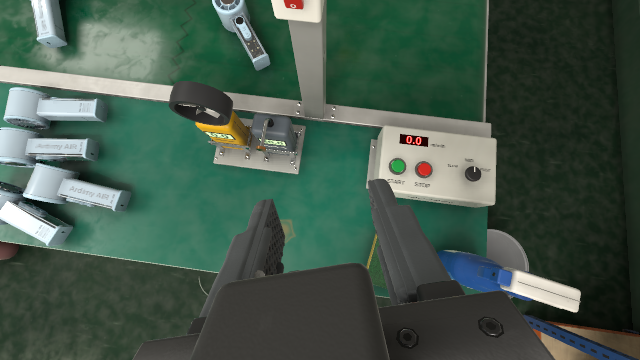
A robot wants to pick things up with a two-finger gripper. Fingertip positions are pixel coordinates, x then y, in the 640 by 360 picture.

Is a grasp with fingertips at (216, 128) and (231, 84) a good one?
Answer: Yes

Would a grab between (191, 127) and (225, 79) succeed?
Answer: Yes

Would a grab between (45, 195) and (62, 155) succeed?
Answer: No

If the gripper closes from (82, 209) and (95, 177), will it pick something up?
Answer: Yes

